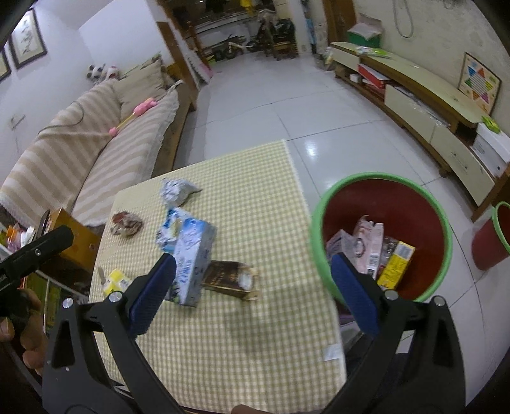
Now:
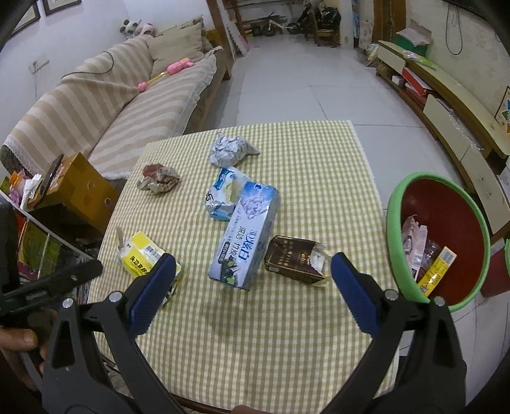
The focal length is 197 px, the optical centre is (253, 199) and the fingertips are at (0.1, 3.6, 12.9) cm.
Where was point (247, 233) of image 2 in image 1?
[185, 261]
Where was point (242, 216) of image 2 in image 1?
[182, 248]
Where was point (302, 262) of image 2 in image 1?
[231, 280]
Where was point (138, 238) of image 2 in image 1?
[115, 274]
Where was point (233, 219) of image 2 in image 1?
[176, 251]
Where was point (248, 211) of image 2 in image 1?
[185, 244]
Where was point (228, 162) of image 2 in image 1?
[173, 204]
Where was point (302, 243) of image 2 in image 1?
[230, 265]
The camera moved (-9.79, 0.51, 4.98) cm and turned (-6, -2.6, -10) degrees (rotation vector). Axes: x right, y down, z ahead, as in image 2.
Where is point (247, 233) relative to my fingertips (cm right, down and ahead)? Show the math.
Match in image 1: (185, 261)
Lens distortion: too large to triangulate
Depth by eye ≈ 24.6 cm
Right of the camera = (x - centre x) × depth / focal length = (247 - 253) × 24.6 / 197 = -0.7 cm
Down from the camera = (y - centre y) × depth / focal length = (233 - 199) × 24.6 / 197 = 4.2 cm
Offset = (right, down, depth) - fingertips = (-0.7, 4.2, 24.6) - (0.1, 3.6, 12.9) = (-0.8, 0.6, 11.7) cm
Would closing now pinch that exact spot? no
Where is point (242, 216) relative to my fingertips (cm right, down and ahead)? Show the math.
Match in image 1: (182, 248)
Lens distortion: too large to triangulate
Depth by eye ≈ 26.1 cm
Right of the camera ≈ -1.5 cm
Down from the camera ≈ 2.1 cm
Offset = (right, down, depth) - fingertips = (-1.5, 2.1, 26.1) - (0.1, 3.6, 12.9) = (-1.6, -1.5, 13.2) cm
Would closing now pinch that exact spot? no
